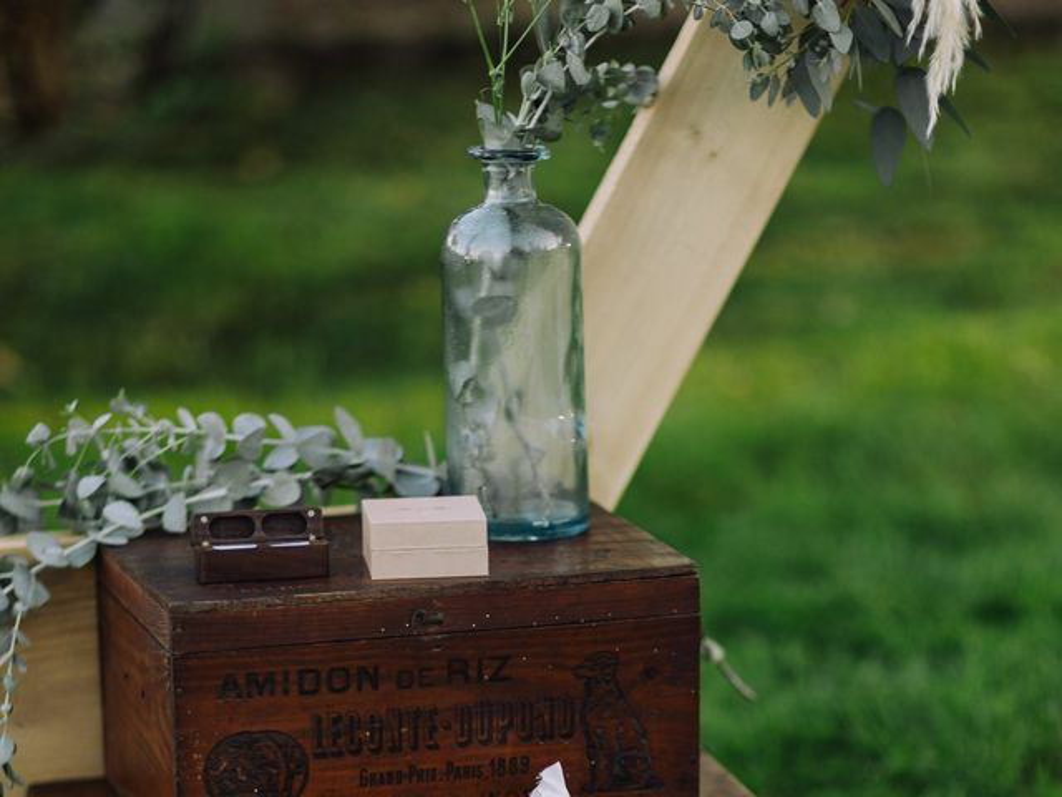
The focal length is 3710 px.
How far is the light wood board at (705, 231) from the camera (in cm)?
260.4
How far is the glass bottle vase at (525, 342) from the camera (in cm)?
247.7
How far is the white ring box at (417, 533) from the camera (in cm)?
236.1
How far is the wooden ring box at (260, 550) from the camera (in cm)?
236.5
